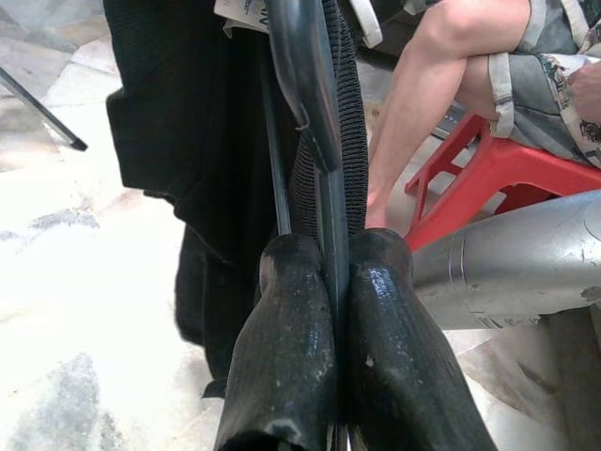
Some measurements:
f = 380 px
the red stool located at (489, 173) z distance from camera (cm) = 71.9
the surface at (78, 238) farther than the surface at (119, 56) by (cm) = 69.5
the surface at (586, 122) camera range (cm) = 61.2
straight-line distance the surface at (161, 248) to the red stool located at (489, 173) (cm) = 73.6
